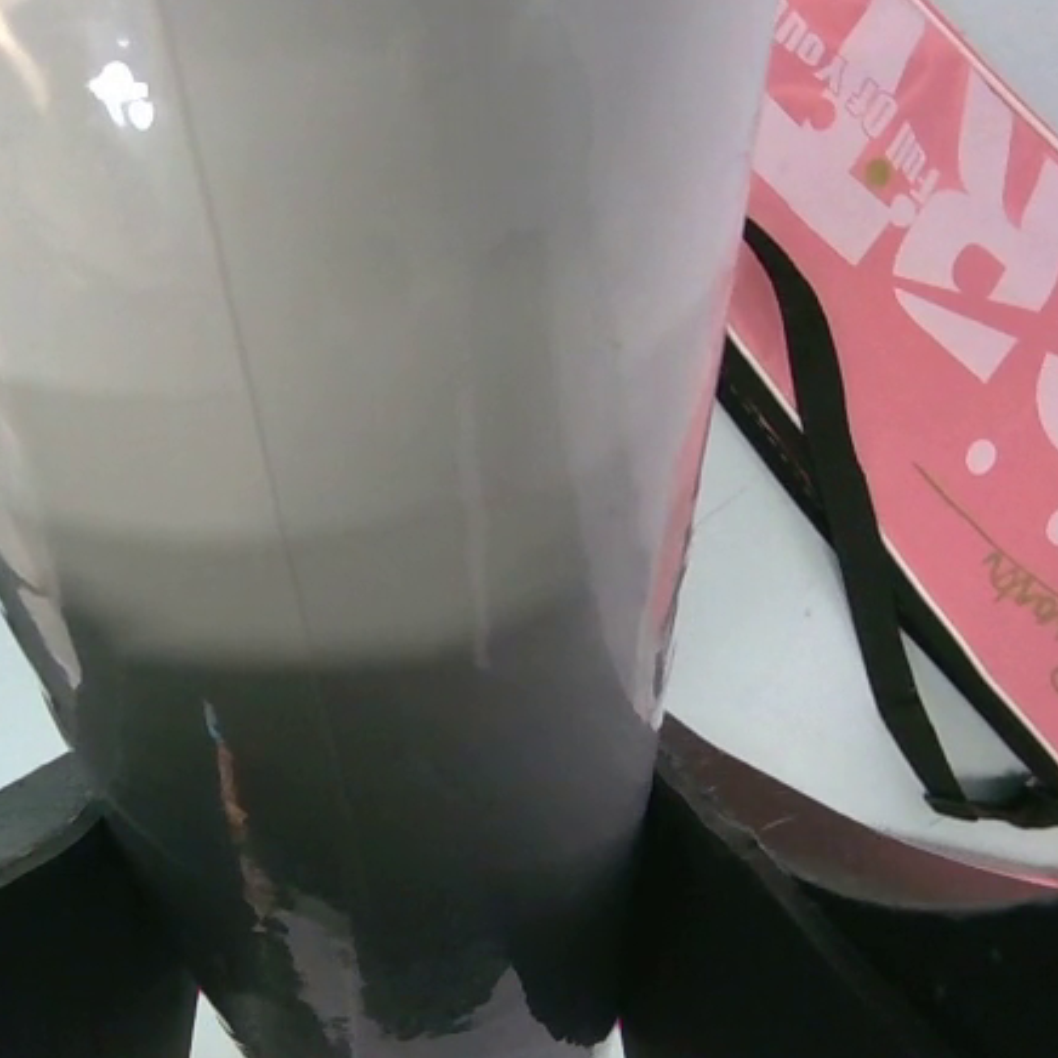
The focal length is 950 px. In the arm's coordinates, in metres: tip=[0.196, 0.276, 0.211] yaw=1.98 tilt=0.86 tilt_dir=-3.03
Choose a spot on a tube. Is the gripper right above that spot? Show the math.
Tube: at (353, 350)
Spot straight below the gripper: (235, 580)
Error right in the picture ≈ -0.031 m (measured in the arm's xy plane; from this camera angle, the point appears right of the landing spot)
Error up in the picture ≈ 0.036 m
Picture right, in the arm's axes = (cos(yaw), sin(yaw)) = (cos(1.98), sin(1.98)) = (-0.398, 0.917)
Picture up, in the arm's axes = (-sin(yaw), cos(yaw)) = (-0.917, -0.398)
Move = error right × picture right + error up × picture up = -0.031 × (-0.398, 0.917) + 0.036 × (-0.917, -0.398) = (-0.021, -0.043) m
Target = tip + move = (0.196, 0.276) + (-0.021, -0.043) = (0.175, 0.233) m
Length of the move = √((-0.021)² + (-0.043)²) = 0.048 m
Lined up (within 0.02 m)? 0.048 ≥ 0.02, so no
